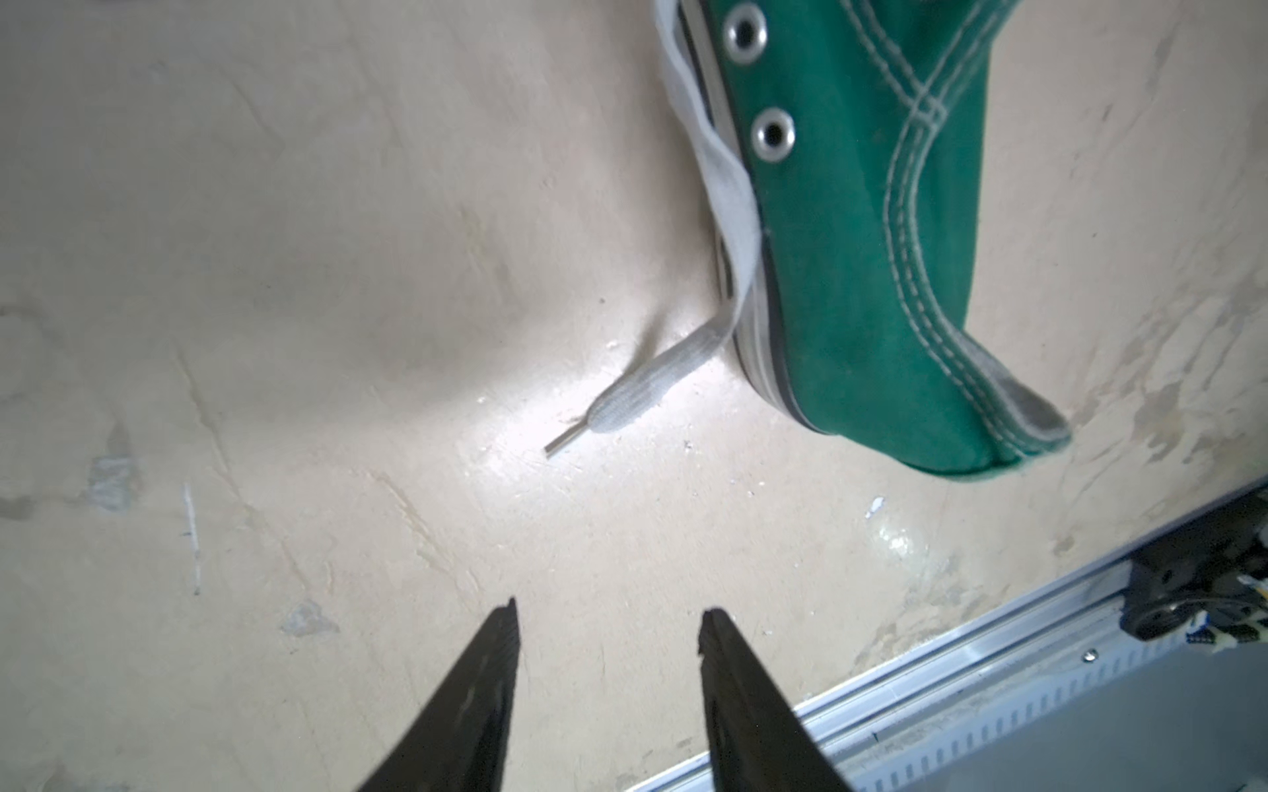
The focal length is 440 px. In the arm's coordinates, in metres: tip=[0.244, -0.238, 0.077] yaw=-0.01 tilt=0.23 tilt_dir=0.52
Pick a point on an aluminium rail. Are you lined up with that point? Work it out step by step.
Aluminium rail: pixel (961, 671)
Where the gripper would land: (567, 470)
Gap right in the image: about 0.227 m
Gap up in the image: about -0.158 m
Image right, in the arm's axes = (cos(yaw), sin(yaw)) = (cos(-0.01), sin(-0.01)) = (1.000, -0.010)
Image up, in the arm's axes = (-sin(yaw), cos(yaw)) = (0.010, 1.000)
Move = gap right * image right + gap up * image up = 0.227 * (1.000, -0.010) + (-0.158) * (0.010, 1.000) = (0.225, -0.160) m
Goal = tip + move = (0.244, -0.238) + (0.225, -0.160) = (0.469, -0.398) m
Length of the move = sqrt(0.225^2 + (-0.160)^2) = 0.276 m
Lined up (within 0.02 m)? 0.276 >= 0.02, so no
